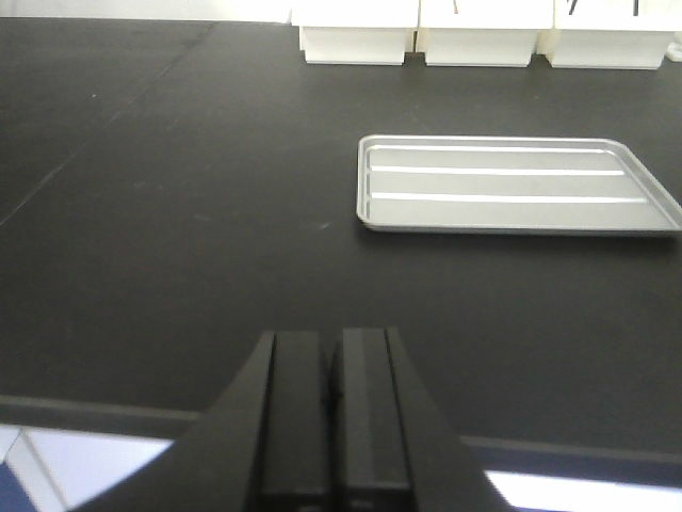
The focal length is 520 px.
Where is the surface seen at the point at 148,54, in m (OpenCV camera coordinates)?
(-0.258, -0.252, 0.752)

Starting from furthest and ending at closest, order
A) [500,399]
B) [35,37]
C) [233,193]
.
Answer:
[35,37]
[233,193]
[500,399]

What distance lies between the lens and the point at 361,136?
52.3 centimetres

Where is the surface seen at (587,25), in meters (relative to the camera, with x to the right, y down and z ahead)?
(0.300, -0.242, 0.617)

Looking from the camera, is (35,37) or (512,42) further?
(35,37)

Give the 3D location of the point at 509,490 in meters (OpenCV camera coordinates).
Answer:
(0.087, 0.124, 0.256)

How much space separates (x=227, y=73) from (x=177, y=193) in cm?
30.3

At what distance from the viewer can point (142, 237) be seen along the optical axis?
1.268 feet

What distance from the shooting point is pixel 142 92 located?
62.7 centimetres

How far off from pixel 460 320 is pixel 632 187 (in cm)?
22.3

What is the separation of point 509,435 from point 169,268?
0.763ft

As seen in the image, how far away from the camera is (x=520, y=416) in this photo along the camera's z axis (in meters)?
0.264

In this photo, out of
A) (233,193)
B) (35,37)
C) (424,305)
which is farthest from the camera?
(35,37)

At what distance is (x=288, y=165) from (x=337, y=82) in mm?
218

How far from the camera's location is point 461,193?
1.399ft

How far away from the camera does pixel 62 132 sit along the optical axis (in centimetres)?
53.4

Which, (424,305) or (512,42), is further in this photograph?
(512,42)

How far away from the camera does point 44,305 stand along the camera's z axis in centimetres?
32.9

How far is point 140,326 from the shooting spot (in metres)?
0.314

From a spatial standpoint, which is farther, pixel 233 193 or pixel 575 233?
pixel 233 193

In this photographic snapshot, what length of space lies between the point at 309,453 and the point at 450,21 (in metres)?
0.636

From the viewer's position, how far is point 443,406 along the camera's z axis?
0.269 meters
